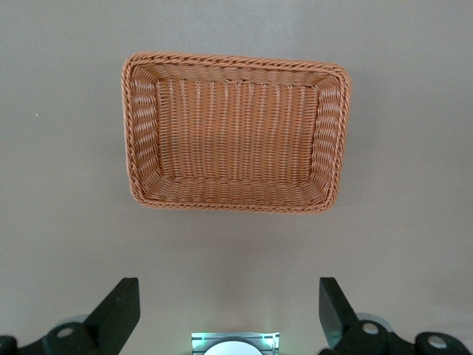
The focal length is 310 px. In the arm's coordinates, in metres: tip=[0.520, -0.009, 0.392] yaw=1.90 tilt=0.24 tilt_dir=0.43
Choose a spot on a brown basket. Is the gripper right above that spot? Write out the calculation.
Brown basket: pixel (228, 132)
Spot straight below the gripper: (237, 132)
Gap right in the image: about -0.016 m
Gap up in the image: about -0.001 m
Image right, in the arm's axes = (cos(yaw), sin(yaw)) = (cos(1.90), sin(1.90)) = (-0.323, 0.946)
Image up, in the arm's axes = (-sin(yaw), cos(yaw)) = (-0.946, -0.323)
Move = gap right * image right + gap up * image up = -0.016 * (-0.323, 0.946) + (-0.001) * (-0.946, -0.323) = (0.006, -0.015) m
Goal = tip + move = (0.520, -0.009) + (0.006, -0.015) = (0.526, -0.024) m
Distance to move = sqrt(0.006^2 + (-0.015)^2) = 0.016 m
Lined up (within 0.02 m)? 0.016 < 0.02, so yes
